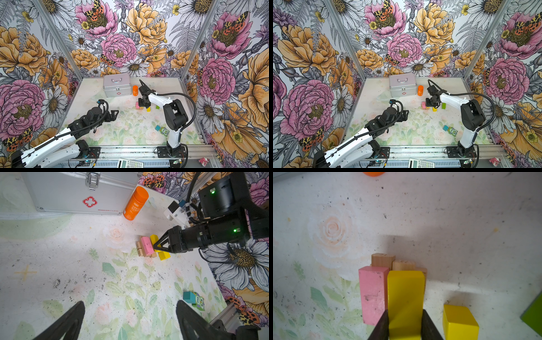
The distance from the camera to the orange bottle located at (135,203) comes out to 33 cm.
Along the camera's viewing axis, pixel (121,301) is 26 cm out.
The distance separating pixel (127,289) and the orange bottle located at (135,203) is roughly 27 cm.
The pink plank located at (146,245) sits 33 cm from the camera.
